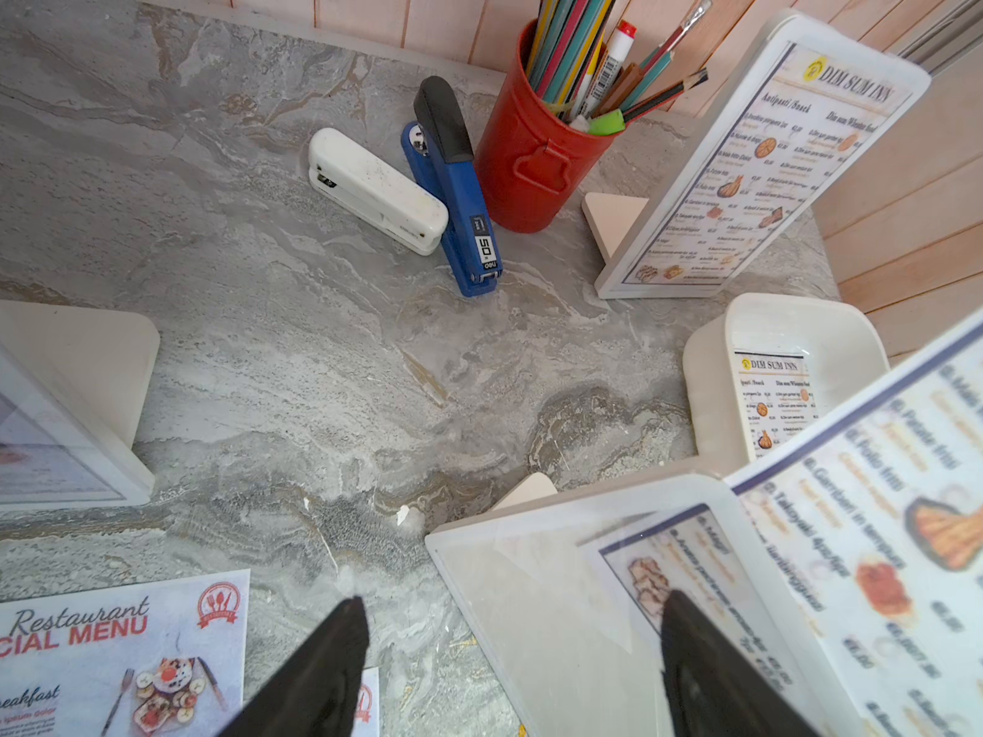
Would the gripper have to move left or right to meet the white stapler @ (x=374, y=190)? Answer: left
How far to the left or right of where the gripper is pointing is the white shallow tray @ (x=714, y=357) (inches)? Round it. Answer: 7 in right
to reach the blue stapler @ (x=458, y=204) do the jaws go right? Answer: nope
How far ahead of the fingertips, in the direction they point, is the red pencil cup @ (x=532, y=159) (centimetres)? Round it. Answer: 27 cm
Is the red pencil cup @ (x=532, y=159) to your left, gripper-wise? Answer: nope
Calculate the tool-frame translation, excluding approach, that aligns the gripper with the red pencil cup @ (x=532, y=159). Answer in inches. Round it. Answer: 1 in right / 3 in up
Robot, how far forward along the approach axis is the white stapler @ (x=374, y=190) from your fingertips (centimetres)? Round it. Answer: 25 cm
